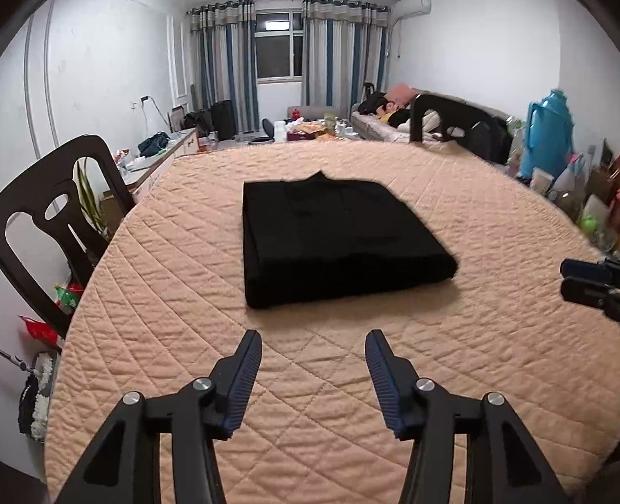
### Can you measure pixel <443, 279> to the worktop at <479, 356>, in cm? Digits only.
9.3

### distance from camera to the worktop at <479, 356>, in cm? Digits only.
17.0

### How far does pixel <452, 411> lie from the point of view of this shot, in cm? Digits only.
5.7

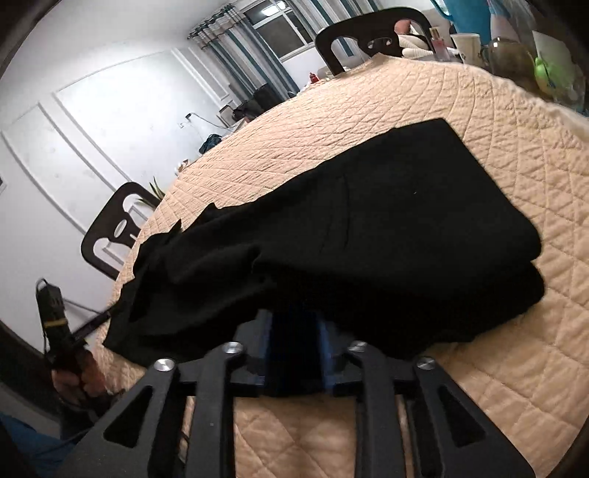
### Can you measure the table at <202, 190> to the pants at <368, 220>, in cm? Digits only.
41.7

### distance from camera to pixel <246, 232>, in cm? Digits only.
21.4

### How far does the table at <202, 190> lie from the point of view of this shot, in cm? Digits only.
45.8

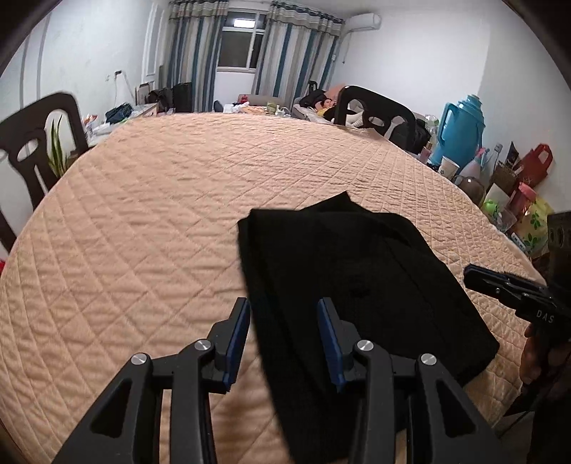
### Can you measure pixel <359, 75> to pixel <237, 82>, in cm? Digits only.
216.4

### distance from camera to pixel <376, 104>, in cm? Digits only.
66.5

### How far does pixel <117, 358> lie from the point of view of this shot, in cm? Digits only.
10.0

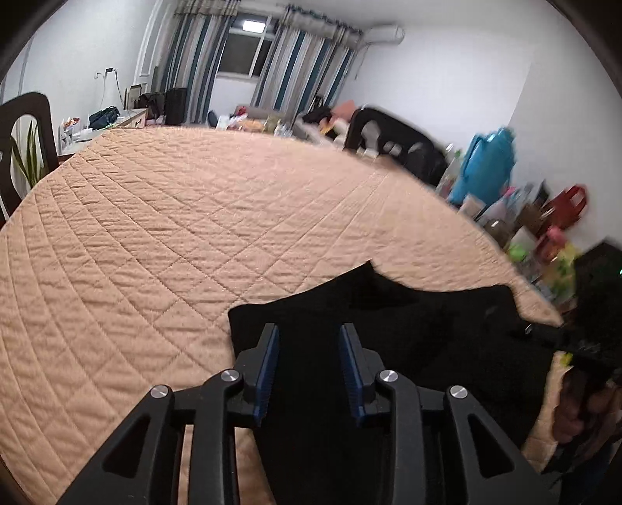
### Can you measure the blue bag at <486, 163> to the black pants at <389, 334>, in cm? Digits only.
76.0

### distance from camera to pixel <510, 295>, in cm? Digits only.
27.6

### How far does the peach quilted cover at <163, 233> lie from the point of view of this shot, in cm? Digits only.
19.4

